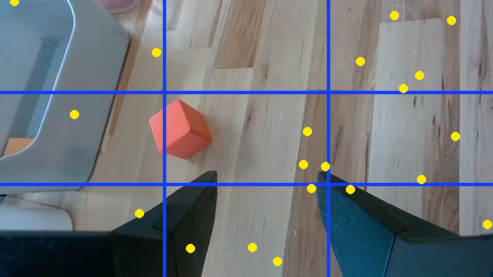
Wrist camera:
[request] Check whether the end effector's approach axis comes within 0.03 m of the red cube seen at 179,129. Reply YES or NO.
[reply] NO
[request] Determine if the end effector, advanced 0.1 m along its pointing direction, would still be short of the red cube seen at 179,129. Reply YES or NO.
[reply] NO
